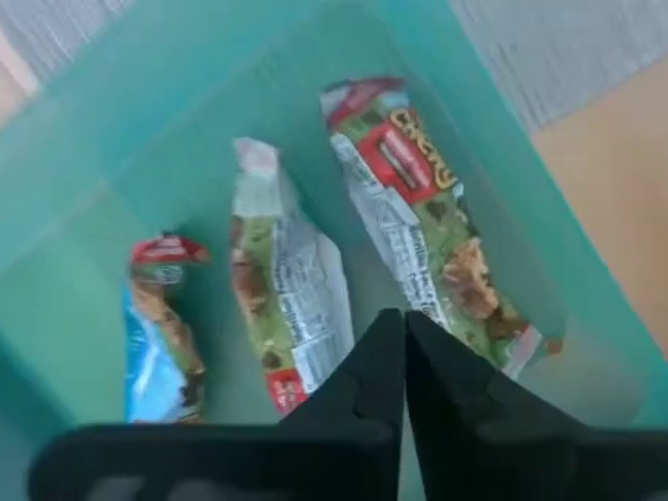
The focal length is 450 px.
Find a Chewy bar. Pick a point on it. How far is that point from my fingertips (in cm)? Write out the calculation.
Where the fingertips would meet: pixel (406, 329), depth ≈ 10.9 cm
Chewy bar: pixel (405, 187), depth ≈ 15.3 cm
Forward = object depth - fingertip depth = 15.3 - 10.9 = 4.4 cm
Right of the fingertips ≈ 0.4 cm
Down from the fingertips ≈ -4.1 cm
Distance = sqrt(forward^2 + right^2 + down^2) = sqrt(4.4^2 + 0.4^2 + (-4.1)^2) = 6.0 cm
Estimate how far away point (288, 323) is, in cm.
15.7
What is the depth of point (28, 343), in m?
0.212
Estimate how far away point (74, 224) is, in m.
0.192
